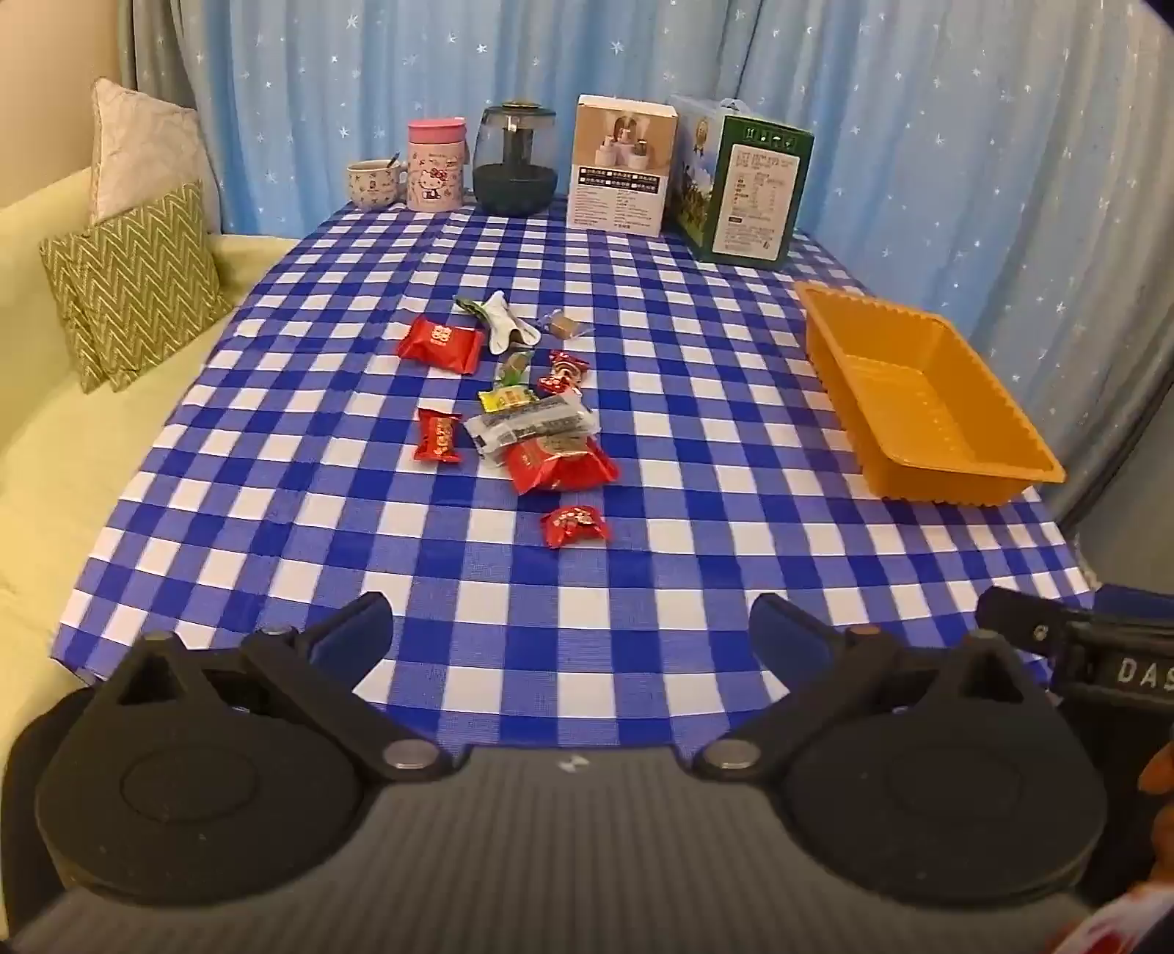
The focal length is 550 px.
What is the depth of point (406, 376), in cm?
43.6
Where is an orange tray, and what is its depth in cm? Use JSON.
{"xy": [935, 428], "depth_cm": 46.0}
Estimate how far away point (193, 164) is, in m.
0.966
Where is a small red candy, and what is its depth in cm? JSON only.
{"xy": [569, 525], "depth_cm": 32.0}
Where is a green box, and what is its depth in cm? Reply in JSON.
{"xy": [739, 166], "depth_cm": 57.6}
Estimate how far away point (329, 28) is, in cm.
77.5
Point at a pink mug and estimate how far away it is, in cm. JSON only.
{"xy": [438, 153], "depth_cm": 68.0}
